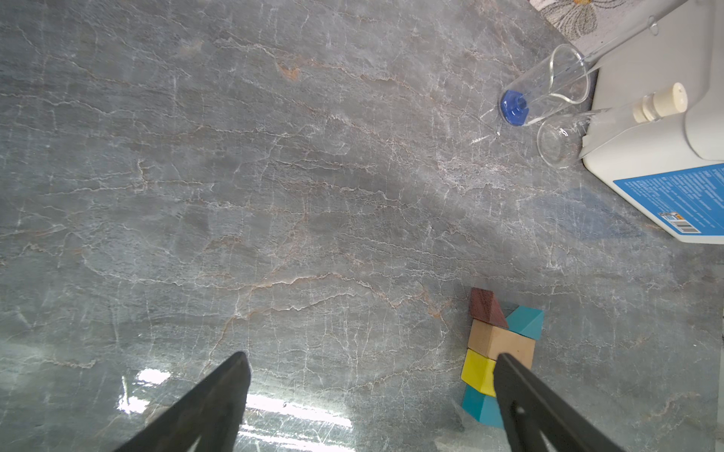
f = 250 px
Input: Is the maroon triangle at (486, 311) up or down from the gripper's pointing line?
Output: down
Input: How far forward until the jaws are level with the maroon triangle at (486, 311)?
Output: around 0.124 m
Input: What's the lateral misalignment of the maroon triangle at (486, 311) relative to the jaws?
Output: 0.117 m right
